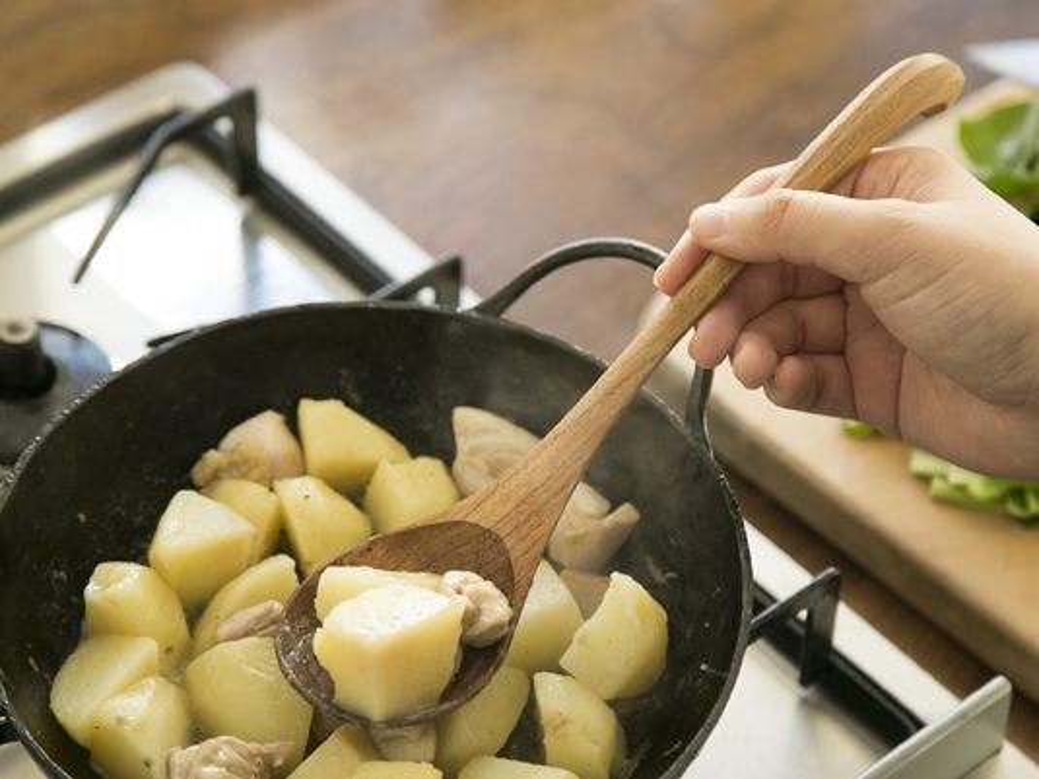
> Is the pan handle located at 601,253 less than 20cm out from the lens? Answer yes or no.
no
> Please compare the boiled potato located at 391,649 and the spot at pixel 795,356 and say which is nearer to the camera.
the boiled potato located at 391,649
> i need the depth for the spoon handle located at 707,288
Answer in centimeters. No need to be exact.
around 46cm
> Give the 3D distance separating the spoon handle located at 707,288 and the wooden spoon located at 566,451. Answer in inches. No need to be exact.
around 2in
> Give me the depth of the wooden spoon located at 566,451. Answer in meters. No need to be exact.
around 0.45m
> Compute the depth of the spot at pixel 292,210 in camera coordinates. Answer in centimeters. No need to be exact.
around 61cm
